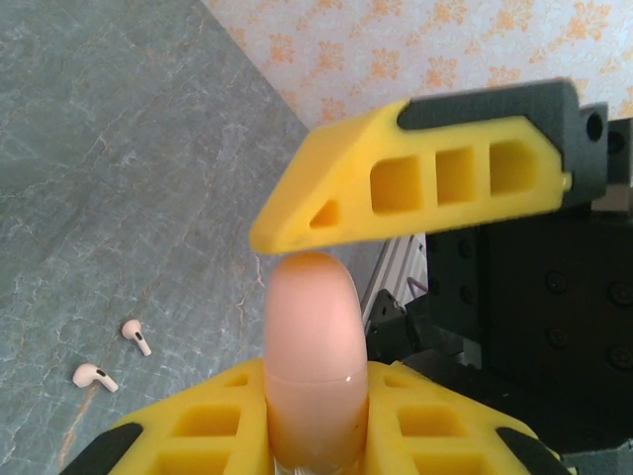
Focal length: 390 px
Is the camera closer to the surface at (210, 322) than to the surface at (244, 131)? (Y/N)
Y
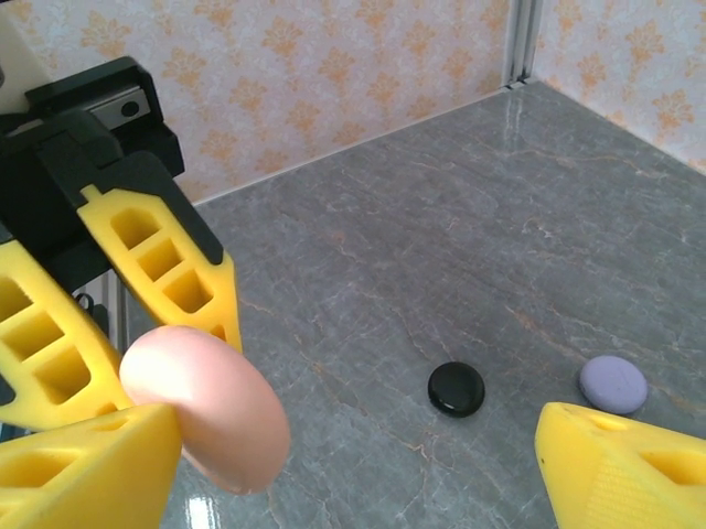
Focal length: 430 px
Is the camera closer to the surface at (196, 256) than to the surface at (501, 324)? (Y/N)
Y
